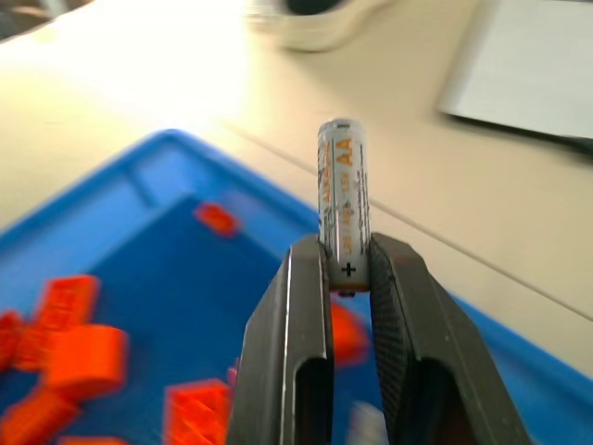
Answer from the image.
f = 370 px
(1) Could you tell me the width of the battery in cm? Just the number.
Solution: 1.4
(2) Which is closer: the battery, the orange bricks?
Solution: battery
